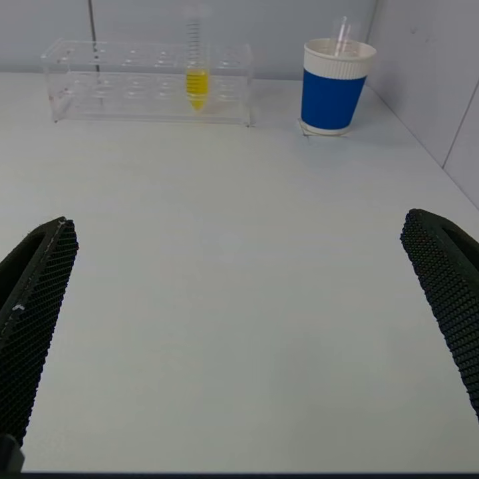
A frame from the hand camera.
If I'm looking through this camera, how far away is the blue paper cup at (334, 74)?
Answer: The depth is 45.3 centimeters.
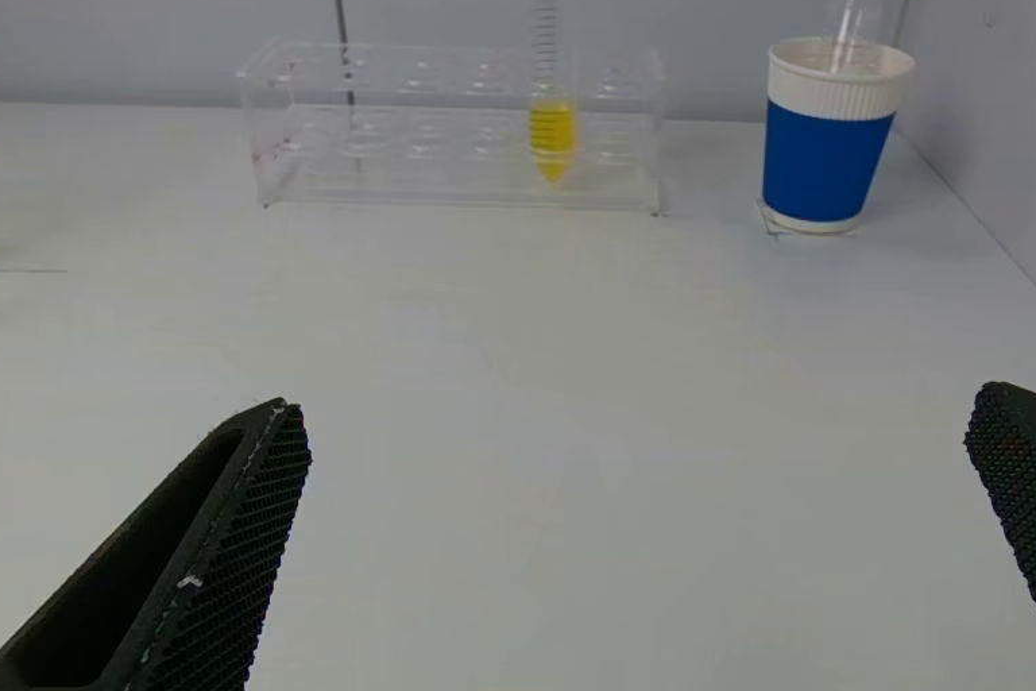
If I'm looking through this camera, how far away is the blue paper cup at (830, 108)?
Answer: The depth is 45.3 centimeters.
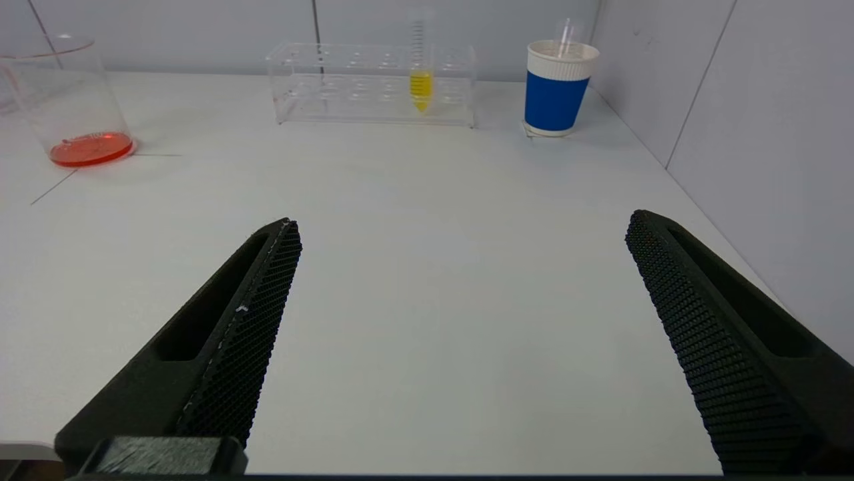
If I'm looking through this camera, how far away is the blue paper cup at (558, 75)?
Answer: The depth is 45.4 centimeters.
